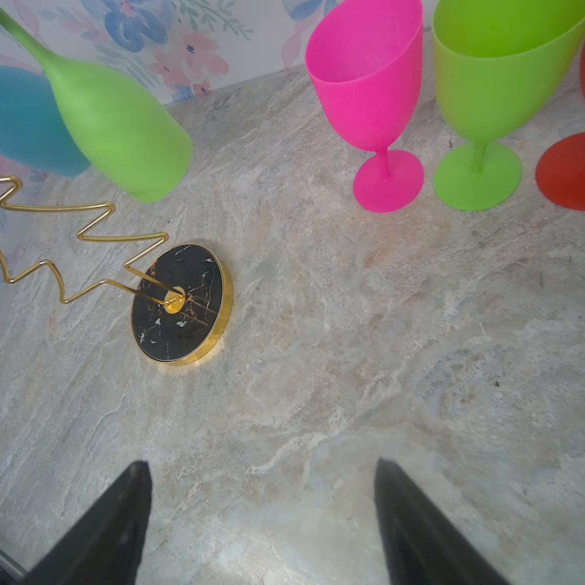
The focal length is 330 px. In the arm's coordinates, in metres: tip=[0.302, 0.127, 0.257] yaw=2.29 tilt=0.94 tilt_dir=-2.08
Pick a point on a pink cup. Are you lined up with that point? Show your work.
Pink cup: at (366, 41)
Going straight down, the gripper lands at: (372, 450)
Error right in the picture ≈ 0.054 m
Error up in the picture ≈ 0.290 m
Picture right, in the arm's axes = (cos(yaw), sin(yaw)) = (cos(2.29), sin(2.29)) = (-0.659, 0.752)
Picture up, in the arm's axes = (-sin(yaw), cos(yaw)) = (-0.752, -0.659)
Move = error right × picture right + error up × picture up = 0.054 × (-0.659, 0.752) + 0.290 × (-0.752, -0.659) = (-0.254, -0.151) m
Target = tip + move = (0.302, 0.127) + (-0.254, -0.151) = (0.048, -0.024) m
Length of the move = √((-0.254)² + (-0.151)²) = 0.295 m
Lined up (within 0.02 m)? 0.295 ≥ 0.02, so no
